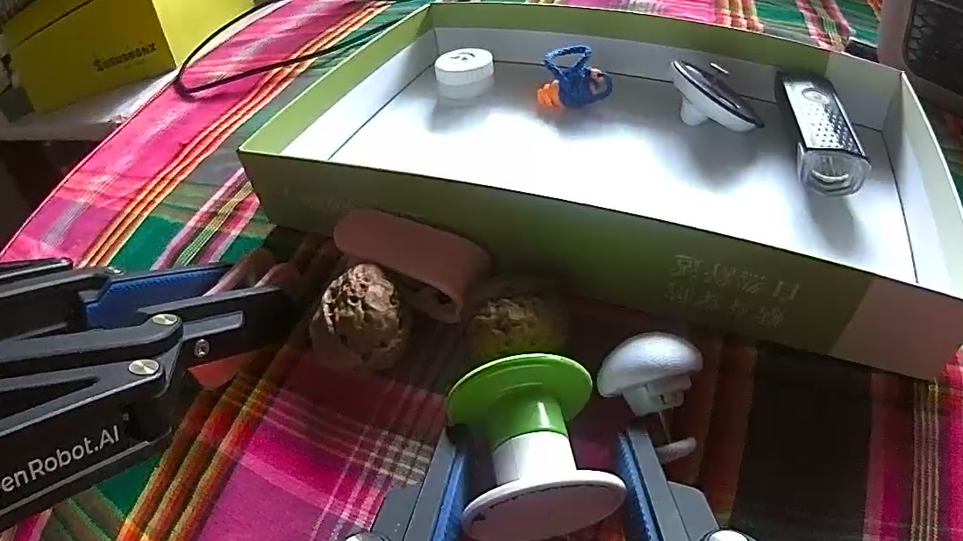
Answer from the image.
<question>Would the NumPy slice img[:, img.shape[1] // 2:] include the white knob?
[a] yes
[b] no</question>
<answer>a</answer>
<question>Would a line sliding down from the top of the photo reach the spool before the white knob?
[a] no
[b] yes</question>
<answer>a</answer>
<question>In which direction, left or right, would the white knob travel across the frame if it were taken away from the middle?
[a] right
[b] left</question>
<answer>a</answer>
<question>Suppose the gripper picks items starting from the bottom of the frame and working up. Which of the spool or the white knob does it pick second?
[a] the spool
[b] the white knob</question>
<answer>b</answer>
